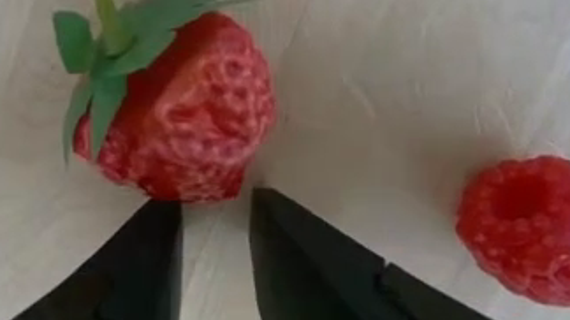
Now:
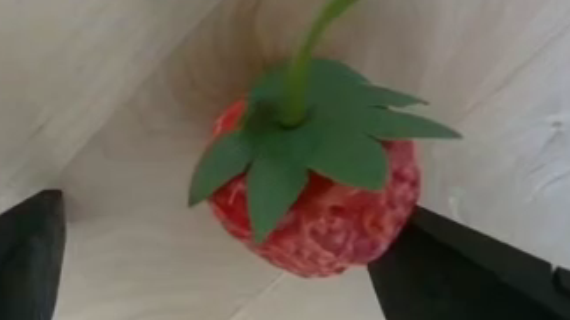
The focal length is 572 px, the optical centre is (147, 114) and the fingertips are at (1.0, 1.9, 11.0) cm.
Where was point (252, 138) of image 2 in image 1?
[93, 79]
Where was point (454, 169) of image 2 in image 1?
[331, 45]
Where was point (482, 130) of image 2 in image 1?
out of view
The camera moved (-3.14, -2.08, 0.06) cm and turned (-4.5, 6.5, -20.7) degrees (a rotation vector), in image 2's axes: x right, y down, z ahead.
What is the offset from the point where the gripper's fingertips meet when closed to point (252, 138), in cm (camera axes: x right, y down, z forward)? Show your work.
Same point in image 1: (93, 79)
Lens distortion: small
Corrected for the turn = (93, 79) rotated by (4.5, -6.5, 20.7) degrees = (52, 4)
Disparity in x = 52 - 252 = -200 px
Pixels from centre = 52 - 147 = -95 px
Depth = (focal length × move right - pixels from centre × move ahead) / disparity = (572 × (-3.14) - (-95) × 0.06) / (-200) = (-1796.08 - (-5.7)) / (-200) = -1790.38 / (-200) = 9.0 cm
Right of the camera = (x - centre x) × depth / focal length = (252 - 147) × 9.0 / 572 = 1.7 cm
Down from the camera = (y - centre y) × depth / focal length = (138 - 114) × 9.0 / 572 = 0.4 cm
Offset = (right, down, depth) - fingertips = (1.7, 0.4, 9.0) - (1.0, 1.9, 11.0) = (0.7, -1.5, -2.0) cm
Would closing now pinch that exact spot? no
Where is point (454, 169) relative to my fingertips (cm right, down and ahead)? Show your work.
Same point in image 1: (331, 45)
Lens distortion: small
Corrected for the turn = (331, 45) rotated by (4.5, -6.5, 20.7) degrees = (284, 60)
Disparity in x = 284 - 454 = -170 px
Pixels from centre = 284 - 147 = 137 px
Depth = (focal length × move right - pixels from centre × move ahead) / disparity = (572 × (-3.14) - 137 × 0.06) / (-170) = (-1796.08 - 8.22) / (-170) = -1804.3 / (-170) = 10.6 cm
Right of the camera = (x - centre x) × depth / focal length = (454 - 147) × 10.6 / 572 = 5.7 cm
Down from the camera = (y - centre y) × depth / focal length = (169 - 114) × 10.6 / 572 = 1.0 cm
Offset = (right, down, depth) - fingertips = (5.7, 1.0, 10.6) - (1.0, 1.9, 11.0) = (4.7, -0.9, -0.4) cm
Would closing now pinch that exact spot? maybe
